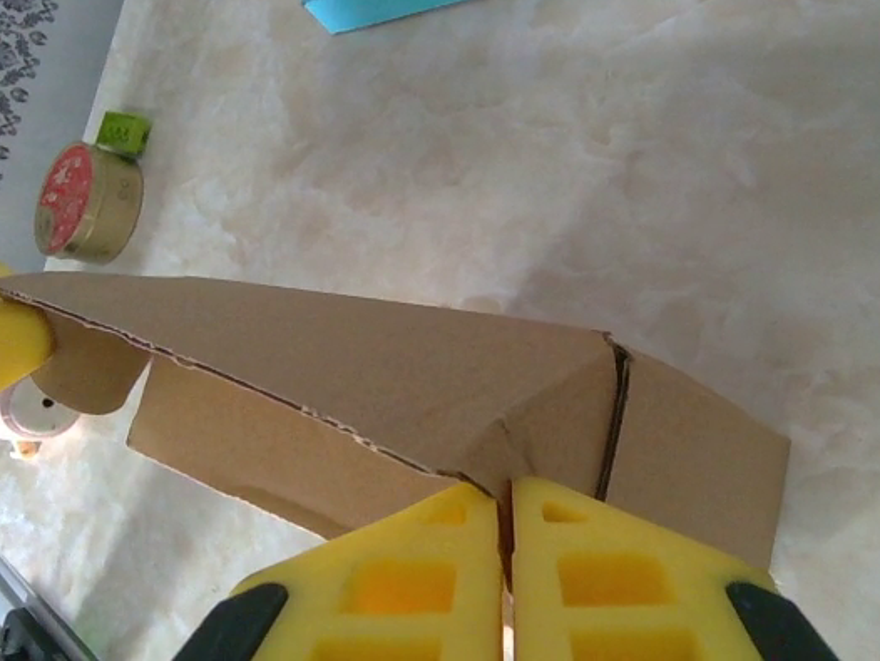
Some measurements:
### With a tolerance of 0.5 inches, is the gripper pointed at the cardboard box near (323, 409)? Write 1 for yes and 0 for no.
0

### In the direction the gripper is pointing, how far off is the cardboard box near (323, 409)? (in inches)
About 0.3 inches.

